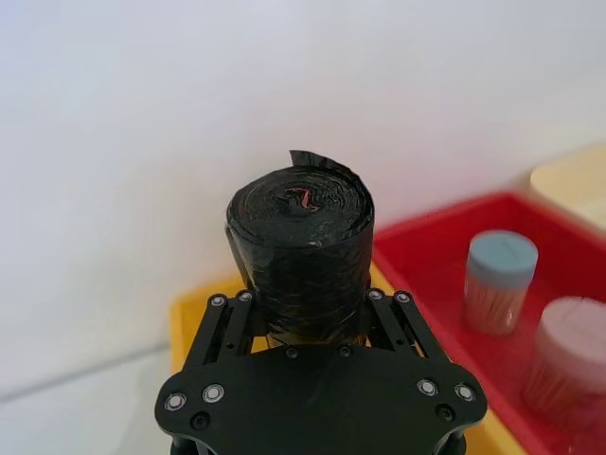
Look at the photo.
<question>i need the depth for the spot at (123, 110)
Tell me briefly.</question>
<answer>Roughly 27.0 cm from the viewpoint.</answer>
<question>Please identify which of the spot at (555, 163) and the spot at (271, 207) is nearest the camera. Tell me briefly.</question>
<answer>The spot at (271, 207).</answer>
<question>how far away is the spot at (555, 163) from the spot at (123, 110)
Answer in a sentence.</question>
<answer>My estimate is 43.1 cm.</answer>
